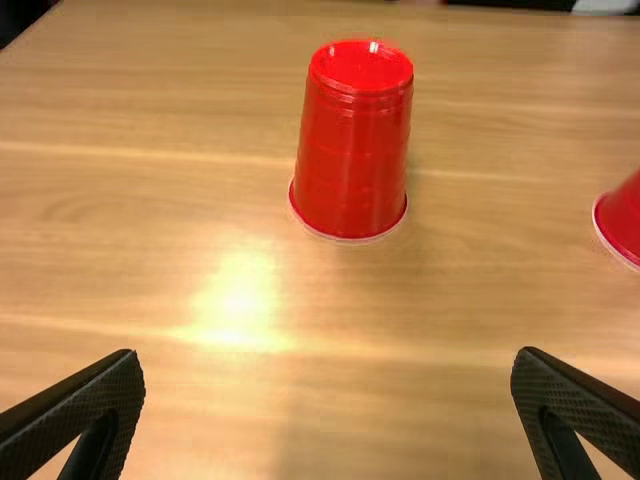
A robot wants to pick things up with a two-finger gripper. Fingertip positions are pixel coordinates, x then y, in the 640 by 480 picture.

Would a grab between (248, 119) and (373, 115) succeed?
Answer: No

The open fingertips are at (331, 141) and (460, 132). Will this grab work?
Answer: No

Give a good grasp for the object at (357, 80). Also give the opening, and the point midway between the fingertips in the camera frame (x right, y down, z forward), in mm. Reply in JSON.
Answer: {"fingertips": [[286, 112], [426, 125]], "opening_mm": 90, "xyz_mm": [20, -76, 250]}

